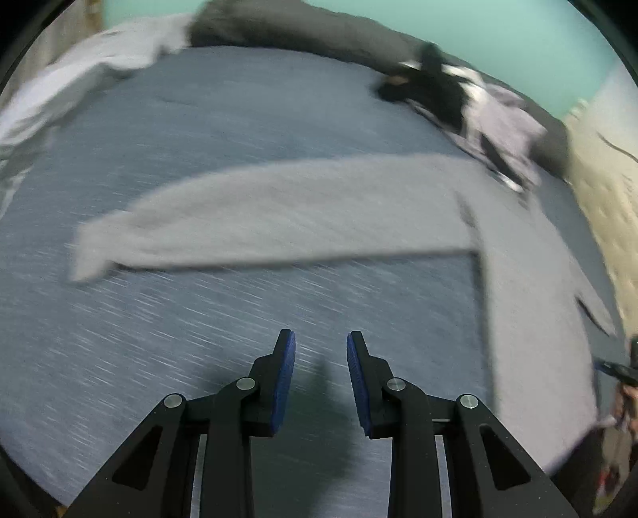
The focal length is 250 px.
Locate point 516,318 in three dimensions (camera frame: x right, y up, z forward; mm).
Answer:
(282, -63, 265)

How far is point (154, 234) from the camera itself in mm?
189

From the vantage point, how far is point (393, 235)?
0.26 m

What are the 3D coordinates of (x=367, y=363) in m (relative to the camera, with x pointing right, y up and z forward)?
(0.019, -0.035, 0.090)

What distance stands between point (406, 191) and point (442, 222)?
62 mm

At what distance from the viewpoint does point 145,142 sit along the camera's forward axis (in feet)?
0.79

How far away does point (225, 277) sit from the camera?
0.646 ft

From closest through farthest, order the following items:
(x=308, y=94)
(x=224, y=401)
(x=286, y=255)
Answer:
(x=224, y=401) → (x=286, y=255) → (x=308, y=94)

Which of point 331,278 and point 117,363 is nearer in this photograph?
point 117,363

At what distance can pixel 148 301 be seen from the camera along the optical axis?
0.16 meters

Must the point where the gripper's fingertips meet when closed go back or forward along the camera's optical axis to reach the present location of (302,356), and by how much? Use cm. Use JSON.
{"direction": "forward", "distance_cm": 5.8}

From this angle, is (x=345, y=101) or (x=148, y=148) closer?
(x=148, y=148)

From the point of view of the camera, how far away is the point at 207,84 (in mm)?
349

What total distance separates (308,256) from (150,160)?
0.23 m

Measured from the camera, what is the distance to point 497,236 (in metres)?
0.32

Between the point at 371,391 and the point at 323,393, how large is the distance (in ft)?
0.38

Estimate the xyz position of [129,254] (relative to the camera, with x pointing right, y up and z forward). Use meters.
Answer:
(-0.166, 0.017, 0.171)

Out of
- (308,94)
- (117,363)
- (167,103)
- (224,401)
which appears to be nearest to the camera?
(224,401)

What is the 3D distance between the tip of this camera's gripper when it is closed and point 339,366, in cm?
7.5

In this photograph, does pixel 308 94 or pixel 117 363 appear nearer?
pixel 117 363

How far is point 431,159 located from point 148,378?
0.47 metres

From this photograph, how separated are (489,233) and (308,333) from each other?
317 mm

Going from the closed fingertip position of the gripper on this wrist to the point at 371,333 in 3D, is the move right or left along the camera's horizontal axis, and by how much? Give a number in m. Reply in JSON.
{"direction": "right", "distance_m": 0.047}

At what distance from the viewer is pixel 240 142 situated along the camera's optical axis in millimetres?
281

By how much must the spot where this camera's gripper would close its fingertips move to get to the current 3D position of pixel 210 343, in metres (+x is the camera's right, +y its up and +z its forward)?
(-0.081, -0.017, 0.038)

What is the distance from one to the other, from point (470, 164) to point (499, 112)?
0.881ft

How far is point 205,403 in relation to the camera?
0.07 m
